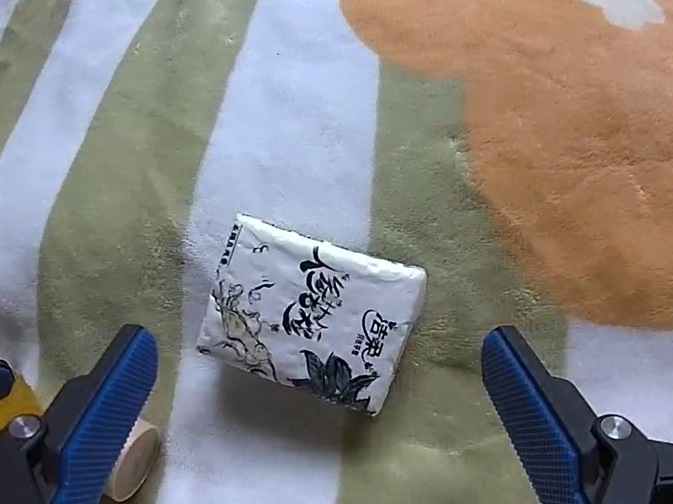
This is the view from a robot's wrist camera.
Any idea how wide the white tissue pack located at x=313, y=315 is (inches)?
2.4 in
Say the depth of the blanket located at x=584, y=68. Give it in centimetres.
15.4 cm
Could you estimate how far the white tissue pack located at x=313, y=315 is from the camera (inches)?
5.1 in
